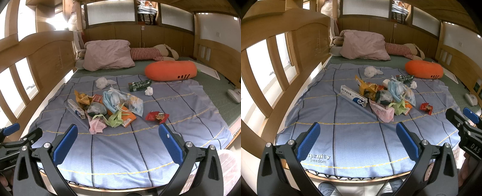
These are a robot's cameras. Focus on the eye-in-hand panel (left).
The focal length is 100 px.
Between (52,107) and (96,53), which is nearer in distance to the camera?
(52,107)

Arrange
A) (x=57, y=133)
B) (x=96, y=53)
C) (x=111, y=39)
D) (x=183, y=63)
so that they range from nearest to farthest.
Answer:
(x=57, y=133)
(x=183, y=63)
(x=96, y=53)
(x=111, y=39)

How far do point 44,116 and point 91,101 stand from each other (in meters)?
0.299

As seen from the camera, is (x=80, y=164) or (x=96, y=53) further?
(x=96, y=53)

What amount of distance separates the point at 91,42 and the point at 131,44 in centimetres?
61.2

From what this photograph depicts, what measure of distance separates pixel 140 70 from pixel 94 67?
414mm

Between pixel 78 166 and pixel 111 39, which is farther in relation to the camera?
pixel 111 39

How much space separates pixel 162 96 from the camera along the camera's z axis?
1.601 feet

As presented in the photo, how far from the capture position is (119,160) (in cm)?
24.8

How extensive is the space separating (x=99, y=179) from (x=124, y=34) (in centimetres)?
148.0

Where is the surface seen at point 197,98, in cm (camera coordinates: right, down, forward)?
(46.1, 0.2, 44.2)

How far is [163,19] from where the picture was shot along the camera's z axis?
102.3 centimetres

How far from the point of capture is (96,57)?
82.5 cm

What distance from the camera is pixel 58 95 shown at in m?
0.540

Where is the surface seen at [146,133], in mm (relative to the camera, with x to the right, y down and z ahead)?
(91, 127, 321)

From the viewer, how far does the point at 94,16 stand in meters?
1.011

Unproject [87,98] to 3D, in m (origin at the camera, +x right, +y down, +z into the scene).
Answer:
(-0.129, -0.001, 0.366)

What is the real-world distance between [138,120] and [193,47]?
72.22 inches

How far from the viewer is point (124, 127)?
1.146 ft

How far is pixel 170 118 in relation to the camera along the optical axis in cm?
36.5

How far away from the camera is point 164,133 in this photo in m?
0.092

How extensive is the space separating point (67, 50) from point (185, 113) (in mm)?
1038

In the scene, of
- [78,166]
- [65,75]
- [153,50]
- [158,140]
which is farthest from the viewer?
[153,50]
